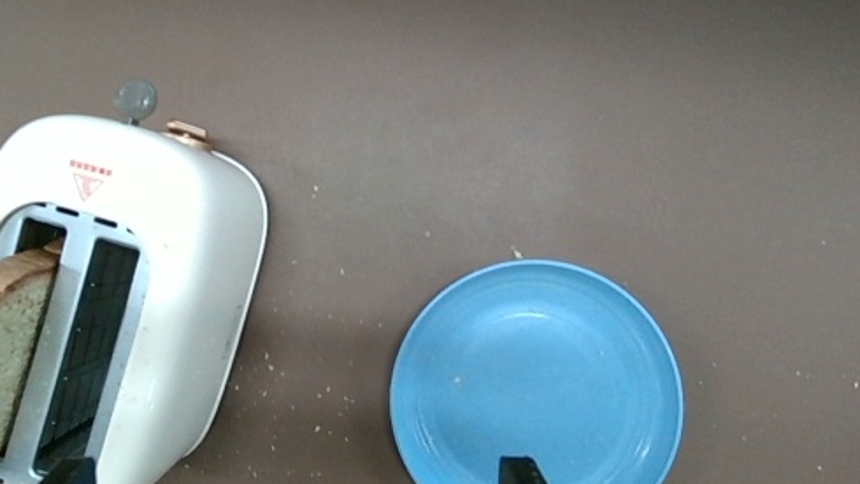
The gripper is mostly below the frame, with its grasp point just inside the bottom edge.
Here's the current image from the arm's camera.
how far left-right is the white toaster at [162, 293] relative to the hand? 8.2 centimeters left
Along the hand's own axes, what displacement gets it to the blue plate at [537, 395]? 14.9 centimeters right, then 9.5 centimeters down, then 31.3 centimeters forward
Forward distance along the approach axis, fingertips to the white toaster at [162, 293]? roughly 18.4 centimeters
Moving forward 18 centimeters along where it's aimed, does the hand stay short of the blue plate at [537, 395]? yes
